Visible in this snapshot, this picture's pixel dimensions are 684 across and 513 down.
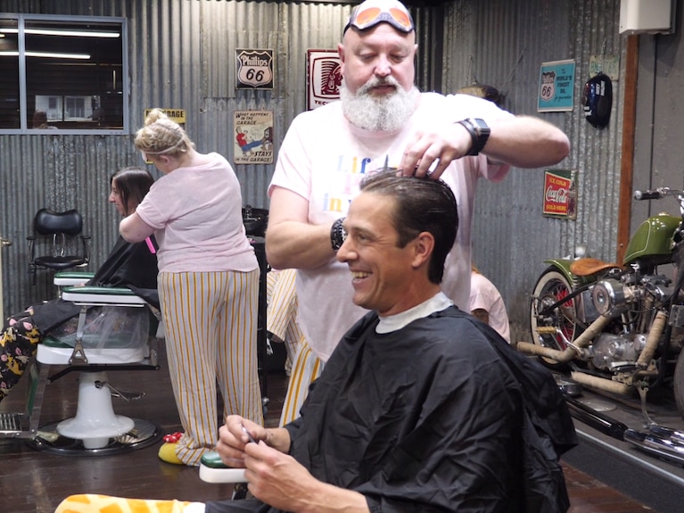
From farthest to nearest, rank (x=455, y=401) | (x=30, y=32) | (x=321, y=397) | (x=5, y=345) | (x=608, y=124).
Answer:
(x=30, y=32)
(x=608, y=124)
(x=5, y=345)
(x=321, y=397)
(x=455, y=401)

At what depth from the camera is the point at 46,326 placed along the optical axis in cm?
434

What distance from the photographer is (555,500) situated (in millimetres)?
1637

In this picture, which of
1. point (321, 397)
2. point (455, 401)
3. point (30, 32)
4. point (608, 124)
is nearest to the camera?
point (455, 401)

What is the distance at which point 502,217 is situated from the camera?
6.63m

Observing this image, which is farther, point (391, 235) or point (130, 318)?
point (130, 318)

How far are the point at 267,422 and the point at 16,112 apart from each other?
3575 mm

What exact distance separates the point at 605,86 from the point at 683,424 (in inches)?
85.1

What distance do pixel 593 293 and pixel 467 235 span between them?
2.84m

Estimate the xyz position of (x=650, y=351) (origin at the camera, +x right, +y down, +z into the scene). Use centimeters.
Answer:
(156, 48, 440)

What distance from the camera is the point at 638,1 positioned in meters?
4.79

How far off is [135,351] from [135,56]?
138 inches

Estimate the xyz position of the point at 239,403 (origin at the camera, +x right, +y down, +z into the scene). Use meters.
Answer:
(-0.50, 0.71, 4.24)

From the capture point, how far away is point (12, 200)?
6905mm

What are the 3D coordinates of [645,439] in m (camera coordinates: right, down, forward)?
(1.35, 0.81, 3.88)

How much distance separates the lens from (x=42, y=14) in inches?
269

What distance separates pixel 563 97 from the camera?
584cm

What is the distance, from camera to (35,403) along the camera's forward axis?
4.34 m

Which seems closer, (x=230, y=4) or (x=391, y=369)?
(x=391, y=369)

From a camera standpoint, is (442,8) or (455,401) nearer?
(455,401)

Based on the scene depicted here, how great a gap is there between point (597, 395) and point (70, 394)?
3156 millimetres

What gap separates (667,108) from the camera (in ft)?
16.3

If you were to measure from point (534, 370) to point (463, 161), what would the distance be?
0.57 meters
